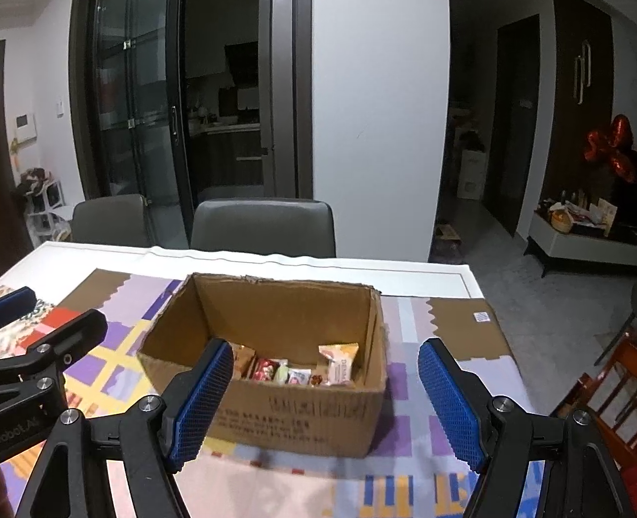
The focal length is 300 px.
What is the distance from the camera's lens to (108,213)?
844mm

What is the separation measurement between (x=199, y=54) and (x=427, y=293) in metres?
3.75

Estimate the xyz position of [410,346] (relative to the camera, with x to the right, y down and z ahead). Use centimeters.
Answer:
(14.6, 13.9, 45.5)

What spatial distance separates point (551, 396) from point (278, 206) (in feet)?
4.74

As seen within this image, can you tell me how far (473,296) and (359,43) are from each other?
3.601ft

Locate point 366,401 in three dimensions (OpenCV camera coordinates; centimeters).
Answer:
(3.8, 11.5, 22.5)

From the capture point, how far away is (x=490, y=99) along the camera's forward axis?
2751 millimetres

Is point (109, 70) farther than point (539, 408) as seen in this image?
Yes

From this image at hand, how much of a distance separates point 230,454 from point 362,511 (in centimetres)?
16.7

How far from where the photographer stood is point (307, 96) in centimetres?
118.7

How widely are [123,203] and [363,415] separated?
968 millimetres

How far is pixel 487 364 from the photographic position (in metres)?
0.40

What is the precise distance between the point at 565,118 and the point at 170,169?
108.63 inches

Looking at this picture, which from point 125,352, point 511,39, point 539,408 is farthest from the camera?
point 511,39

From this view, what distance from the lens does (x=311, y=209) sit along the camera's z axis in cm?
71.9

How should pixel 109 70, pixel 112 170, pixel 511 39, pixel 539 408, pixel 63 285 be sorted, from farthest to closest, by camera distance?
pixel 511 39 > pixel 112 170 > pixel 109 70 > pixel 539 408 > pixel 63 285

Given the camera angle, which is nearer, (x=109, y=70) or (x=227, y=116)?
(x=109, y=70)

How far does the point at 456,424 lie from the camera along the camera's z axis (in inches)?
3.06

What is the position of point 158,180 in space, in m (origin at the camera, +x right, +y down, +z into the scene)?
(-0.970, -0.470, 1.623)

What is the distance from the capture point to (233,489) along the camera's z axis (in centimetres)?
25.9

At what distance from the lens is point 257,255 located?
71.7 centimetres

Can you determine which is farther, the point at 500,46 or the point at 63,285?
the point at 500,46

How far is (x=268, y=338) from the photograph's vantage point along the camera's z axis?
401 mm
